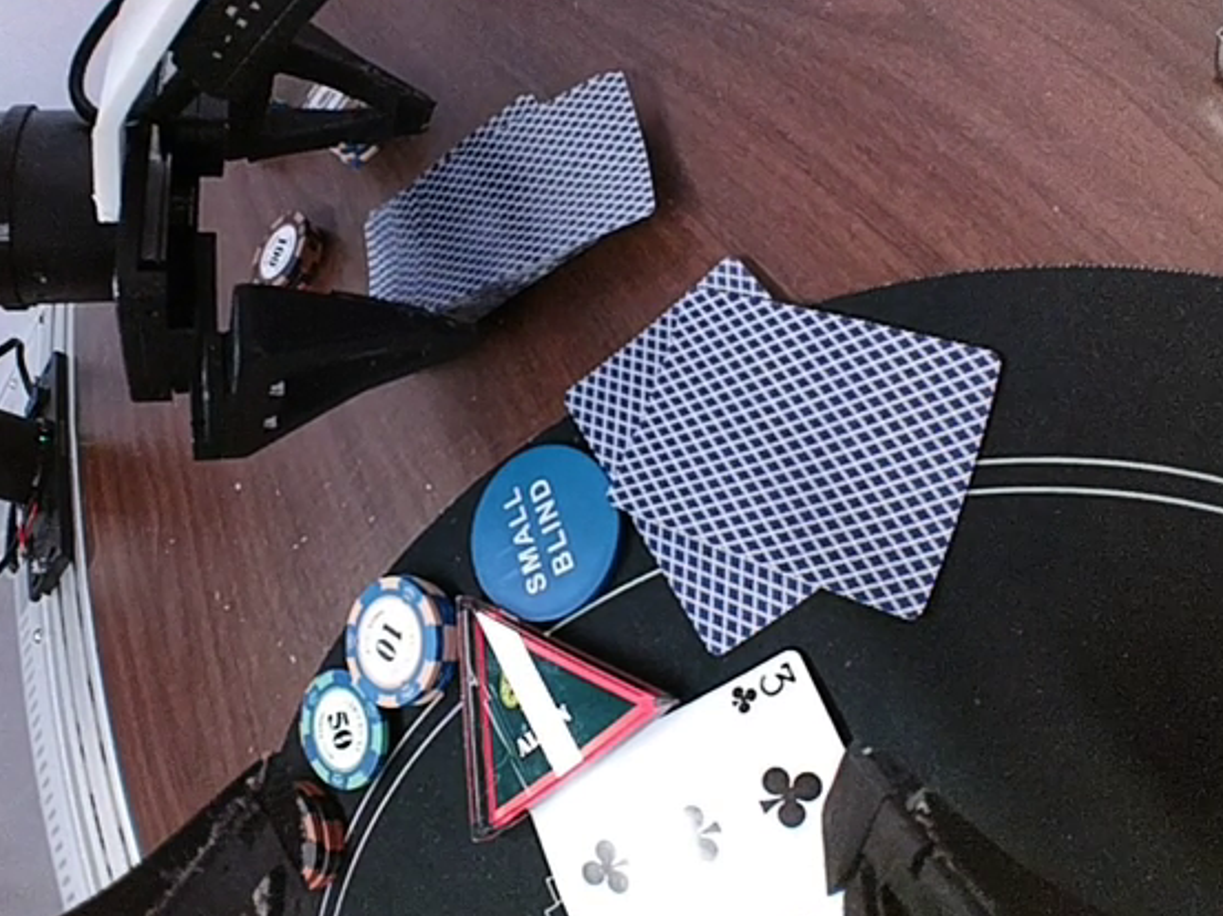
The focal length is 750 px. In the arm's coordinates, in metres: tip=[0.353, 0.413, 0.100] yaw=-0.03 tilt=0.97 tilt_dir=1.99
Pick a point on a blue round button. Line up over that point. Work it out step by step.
Blue round button: at (549, 532)
Spot straight below the gripper: (757, 762)
Gap right in the image: about -0.052 m
Gap up in the image: about 0.062 m
Image right, in the arm's axes = (cos(yaw), sin(yaw)) = (cos(-0.03), sin(-0.03)) = (1.000, -0.030)
Image up, in the arm's axes = (-sin(yaw), cos(yaw)) = (0.030, 1.000)
Move = gap right * image right + gap up * image up = -0.052 * (1.000, -0.030) + 0.062 * (0.030, 1.000) = (-0.050, 0.064) m
Goal = tip + move = (0.353, 0.413) + (-0.050, 0.064) = (0.303, 0.477) m
Distance to move = sqrt((-0.050)^2 + 0.064^2) = 0.081 m
Already lined up (within 0.02 m)? 0.081 >= 0.02, so no
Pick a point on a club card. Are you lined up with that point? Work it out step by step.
Club card: at (686, 835)
Spot straight below the gripper: (757, 762)
Gap right in the image: about -0.018 m
Gap up in the image: about -0.018 m
Image right, in the arm's axes = (cos(yaw), sin(yaw)) = (cos(-0.03), sin(-0.03)) = (1.000, -0.030)
Image up, in the arm's axes = (-sin(yaw), cos(yaw)) = (0.030, 1.000)
Move = gap right * image right + gap up * image up = -0.018 * (1.000, -0.030) + (-0.018) * (0.030, 1.000) = (-0.019, -0.017) m
Goal = tip + move = (0.353, 0.413) + (-0.019, -0.017) = (0.334, 0.396) m
Distance to move = sqrt((-0.019)^2 + (-0.017)^2) = 0.025 m
Lined up (within 0.02 m)? 0.025 >= 0.02, so no
